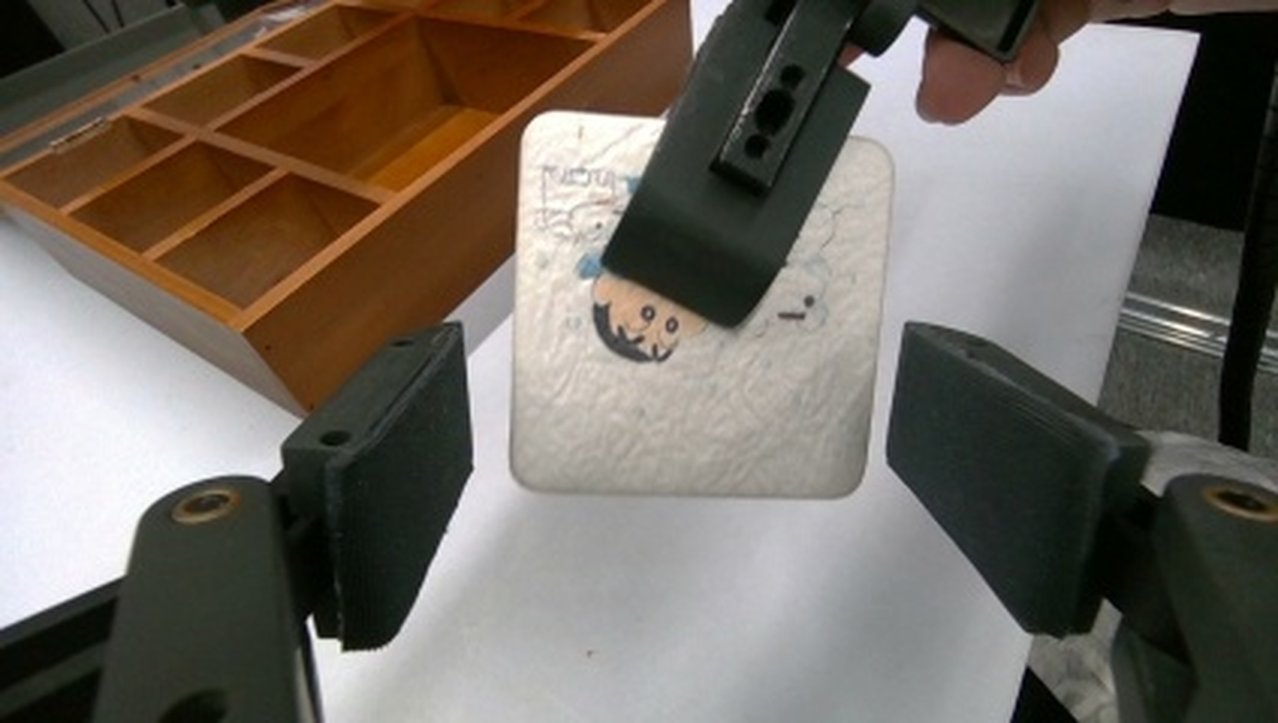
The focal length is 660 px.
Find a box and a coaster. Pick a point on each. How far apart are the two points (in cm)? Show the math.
Box: pixel (278, 206), depth ~ 24.3 cm
Coaster: pixel (673, 405), depth ~ 10.3 cm
Difference across the image ~ 15.5 cm
Depth difference = 24.3 - 10.3 = 14.0 cm
Distance = sqrt(difference across the image**2 + depth difference**2) = sqrt(15.5**2 + 14.0**2) = 20.9 cm
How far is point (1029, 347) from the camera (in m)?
0.211
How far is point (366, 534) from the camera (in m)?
0.064
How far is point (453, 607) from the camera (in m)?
0.176
